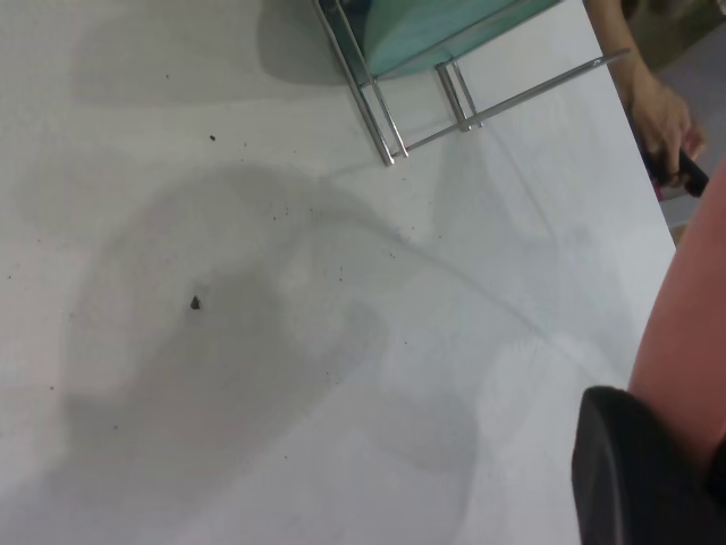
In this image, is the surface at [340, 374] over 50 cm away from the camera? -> nope
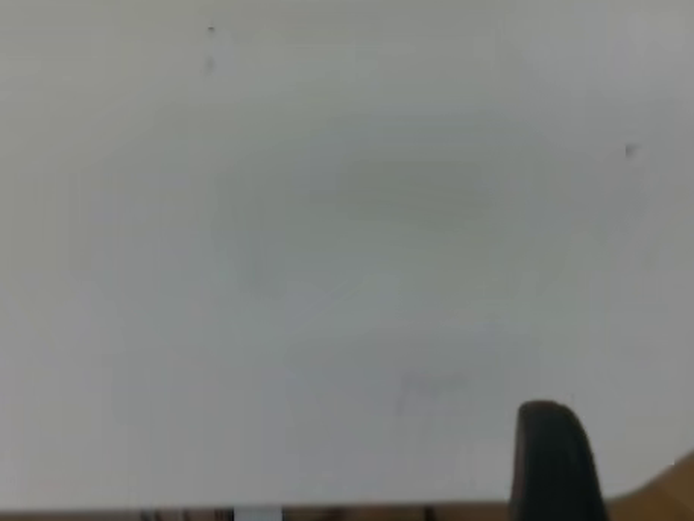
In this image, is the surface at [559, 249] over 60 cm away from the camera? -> nope
